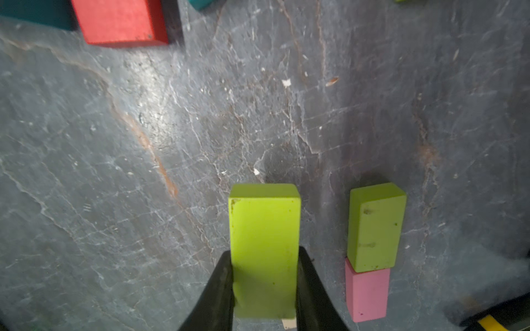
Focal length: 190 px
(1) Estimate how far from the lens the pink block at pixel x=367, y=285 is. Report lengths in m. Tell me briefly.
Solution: From the lens, the pink block at pixel x=367, y=285 is about 0.145 metres away.
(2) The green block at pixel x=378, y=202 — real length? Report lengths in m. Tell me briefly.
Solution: Measured along its longest side, the green block at pixel x=378, y=202 is about 0.062 metres.
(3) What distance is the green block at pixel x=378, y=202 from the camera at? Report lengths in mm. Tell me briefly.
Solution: The camera sees the green block at pixel x=378, y=202 at a depth of 116 millimetres.
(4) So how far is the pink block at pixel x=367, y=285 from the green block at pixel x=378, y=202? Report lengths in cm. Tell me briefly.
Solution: Straight-line distance, the pink block at pixel x=367, y=285 to the green block at pixel x=378, y=202: 7.4 centimetres.
